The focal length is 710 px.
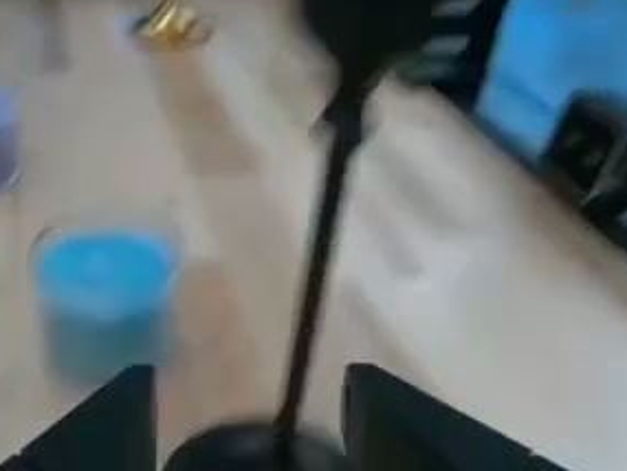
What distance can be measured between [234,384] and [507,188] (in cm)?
22.3

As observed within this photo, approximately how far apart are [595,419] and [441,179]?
6.89 inches

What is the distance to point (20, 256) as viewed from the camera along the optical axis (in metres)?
0.303

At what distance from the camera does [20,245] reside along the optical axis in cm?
31.1

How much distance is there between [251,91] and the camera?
49.2 cm

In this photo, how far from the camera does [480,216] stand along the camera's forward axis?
391 mm

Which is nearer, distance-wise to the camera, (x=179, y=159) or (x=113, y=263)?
(x=113, y=263)

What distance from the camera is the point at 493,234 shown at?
0.378 meters

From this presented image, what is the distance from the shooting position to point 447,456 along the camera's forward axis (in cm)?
7.7

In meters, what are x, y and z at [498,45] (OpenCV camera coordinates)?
(0.201, -0.212, 0.857)

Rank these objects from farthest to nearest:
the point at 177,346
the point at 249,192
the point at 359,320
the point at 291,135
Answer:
1. the point at 291,135
2. the point at 249,192
3. the point at 359,320
4. the point at 177,346

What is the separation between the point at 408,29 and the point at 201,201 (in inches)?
9.78

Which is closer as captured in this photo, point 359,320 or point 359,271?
point 359,320

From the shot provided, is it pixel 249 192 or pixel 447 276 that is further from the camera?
pixel 249 192

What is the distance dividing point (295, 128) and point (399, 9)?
1.073 ft

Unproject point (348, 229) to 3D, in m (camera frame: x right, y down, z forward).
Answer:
(0.016, -0.002, 0.363)

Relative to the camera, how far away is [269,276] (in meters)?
0.321

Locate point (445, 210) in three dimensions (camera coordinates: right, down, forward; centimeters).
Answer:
(6.7, -1.3, 39.1)

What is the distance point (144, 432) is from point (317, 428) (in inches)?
6.84

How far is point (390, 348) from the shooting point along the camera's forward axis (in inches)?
11.50

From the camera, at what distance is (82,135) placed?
405 millimetres

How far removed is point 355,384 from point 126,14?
1.847ft

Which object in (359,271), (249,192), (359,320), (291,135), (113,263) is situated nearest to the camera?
(113,263)
